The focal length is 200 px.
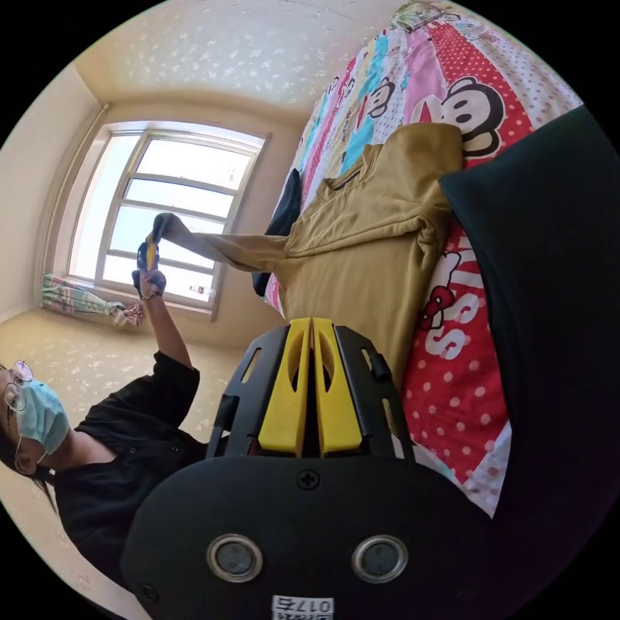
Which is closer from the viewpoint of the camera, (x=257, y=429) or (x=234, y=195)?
(x=257, y=429)

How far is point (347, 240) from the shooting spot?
316 mm

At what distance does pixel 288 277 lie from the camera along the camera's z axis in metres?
0.555

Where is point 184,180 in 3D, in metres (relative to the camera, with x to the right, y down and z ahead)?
(-1.293, -1.386, 1.601)

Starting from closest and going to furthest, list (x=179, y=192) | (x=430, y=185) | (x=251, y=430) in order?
(x=251, y=430), (x=430, y=185), (x=179, y=192)

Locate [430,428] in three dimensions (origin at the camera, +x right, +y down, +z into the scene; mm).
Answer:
(114, 109, 145)

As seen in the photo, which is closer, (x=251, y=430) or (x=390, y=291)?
(x=251, y=430)

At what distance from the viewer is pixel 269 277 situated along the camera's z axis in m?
0.963

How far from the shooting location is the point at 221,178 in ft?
5.777

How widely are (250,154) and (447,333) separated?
8.212ft

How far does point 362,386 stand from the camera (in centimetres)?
7.5

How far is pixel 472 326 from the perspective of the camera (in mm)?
130

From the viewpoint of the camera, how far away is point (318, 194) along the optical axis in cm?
50.1

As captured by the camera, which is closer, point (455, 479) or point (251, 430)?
point (251, 430)

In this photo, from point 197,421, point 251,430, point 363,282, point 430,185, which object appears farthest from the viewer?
point 197,421

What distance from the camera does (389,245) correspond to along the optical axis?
0.230 metres

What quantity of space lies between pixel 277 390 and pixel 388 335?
16.0 centimetres

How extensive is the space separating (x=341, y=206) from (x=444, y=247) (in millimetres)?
271

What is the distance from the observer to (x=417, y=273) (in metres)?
0.180

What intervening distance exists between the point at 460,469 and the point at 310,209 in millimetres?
627

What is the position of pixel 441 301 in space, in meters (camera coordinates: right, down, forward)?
(0.120, -0.010, 0.159)

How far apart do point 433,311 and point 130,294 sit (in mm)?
2391

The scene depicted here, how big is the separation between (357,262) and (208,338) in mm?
1983
